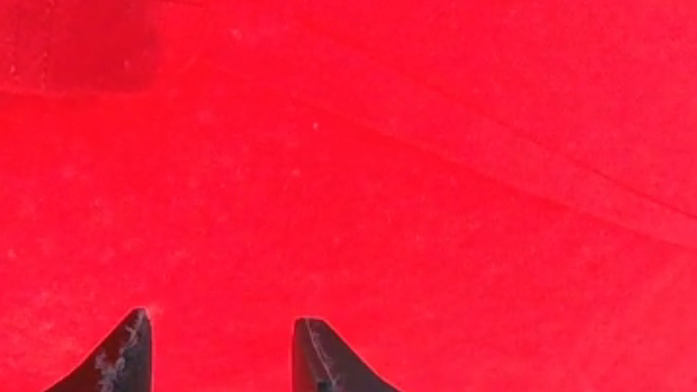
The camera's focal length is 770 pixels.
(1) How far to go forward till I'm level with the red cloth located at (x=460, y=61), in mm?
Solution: 95 mm
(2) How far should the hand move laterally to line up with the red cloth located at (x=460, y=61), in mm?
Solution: right: 66 mm
